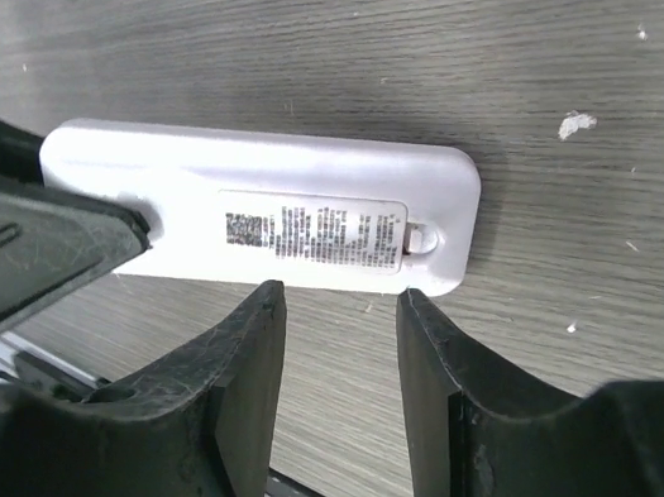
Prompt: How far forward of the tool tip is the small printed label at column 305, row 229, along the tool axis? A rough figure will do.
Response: around 0.02m

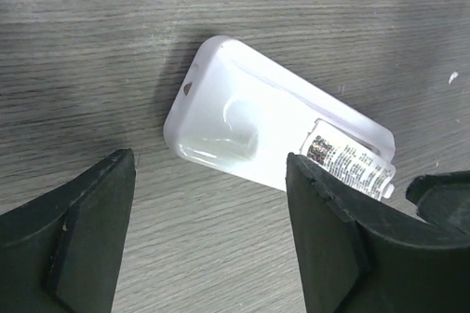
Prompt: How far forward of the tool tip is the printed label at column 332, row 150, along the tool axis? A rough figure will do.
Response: around 0.02m

